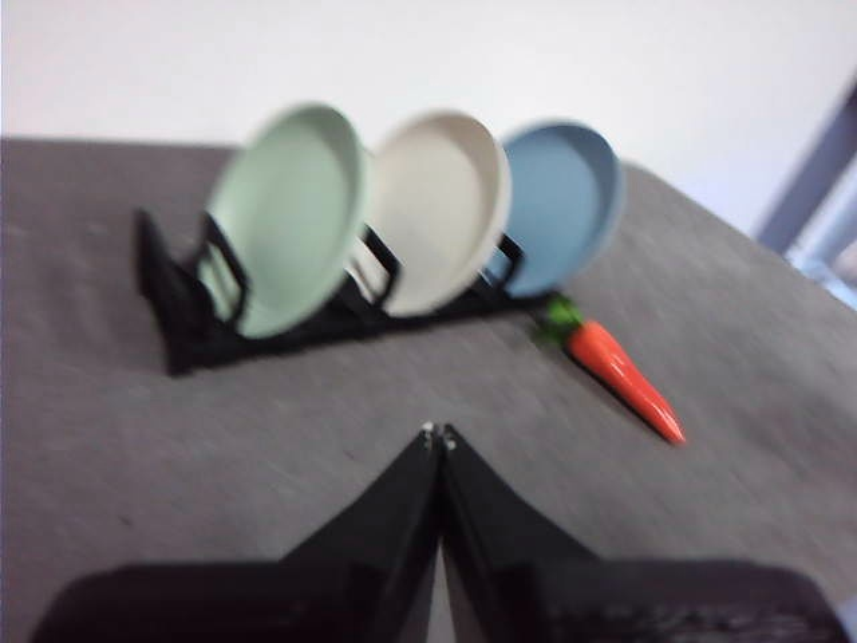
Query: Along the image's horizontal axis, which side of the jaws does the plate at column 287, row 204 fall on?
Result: Left.
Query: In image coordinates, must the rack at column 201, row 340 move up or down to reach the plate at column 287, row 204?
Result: Up.
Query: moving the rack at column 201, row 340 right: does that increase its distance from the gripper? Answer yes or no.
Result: No.
